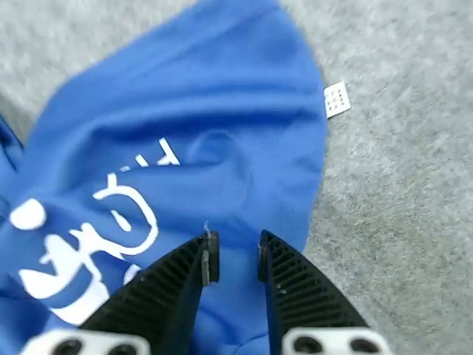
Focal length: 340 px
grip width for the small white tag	1 cm
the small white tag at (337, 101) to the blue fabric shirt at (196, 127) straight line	7 cm
